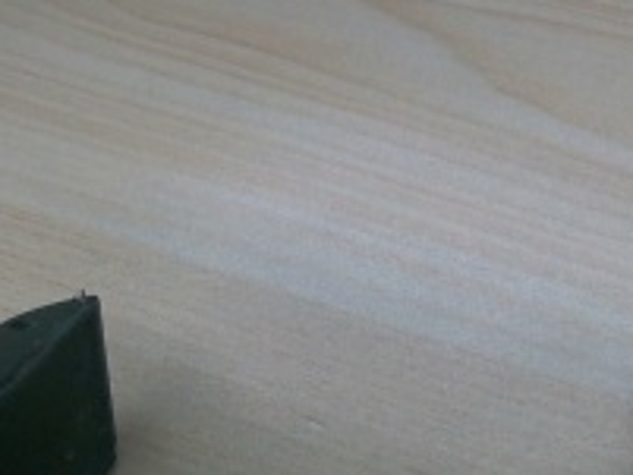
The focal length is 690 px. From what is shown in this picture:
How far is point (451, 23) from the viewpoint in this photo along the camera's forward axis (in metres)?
0.144

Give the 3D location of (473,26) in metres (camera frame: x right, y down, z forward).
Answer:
(0.033, -0.044, 0.143)

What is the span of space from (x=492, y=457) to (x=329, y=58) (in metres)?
0.084

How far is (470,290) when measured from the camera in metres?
0.112

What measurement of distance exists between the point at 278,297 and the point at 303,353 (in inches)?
0.43

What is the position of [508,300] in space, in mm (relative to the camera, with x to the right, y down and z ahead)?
(32, 10, 110)

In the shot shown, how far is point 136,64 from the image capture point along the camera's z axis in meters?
0.142

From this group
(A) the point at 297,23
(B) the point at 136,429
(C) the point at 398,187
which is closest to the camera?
(B) the point at 136,429

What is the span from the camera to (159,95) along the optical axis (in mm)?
137

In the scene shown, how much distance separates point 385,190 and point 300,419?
0.145 ft

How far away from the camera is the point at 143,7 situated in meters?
0.150

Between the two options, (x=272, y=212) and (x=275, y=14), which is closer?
(x=272, y=212)

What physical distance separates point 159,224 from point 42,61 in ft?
0.159

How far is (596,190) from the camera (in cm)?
12.1

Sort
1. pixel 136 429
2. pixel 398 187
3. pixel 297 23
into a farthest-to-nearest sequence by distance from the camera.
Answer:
1. pixel 297 23
2. pixel 398 187
3. pixel 136 429

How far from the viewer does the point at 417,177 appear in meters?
0.124

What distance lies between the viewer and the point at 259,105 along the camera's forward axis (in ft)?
0.442

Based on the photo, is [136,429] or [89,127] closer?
[136,429]

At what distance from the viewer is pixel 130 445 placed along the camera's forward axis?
0.332ft

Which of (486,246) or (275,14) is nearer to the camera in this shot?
(486,246)

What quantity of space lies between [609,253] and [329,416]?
0.055m

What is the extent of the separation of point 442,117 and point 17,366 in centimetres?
9.1

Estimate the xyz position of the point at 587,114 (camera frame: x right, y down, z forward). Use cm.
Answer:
(5.2, -2.3, 13.0)
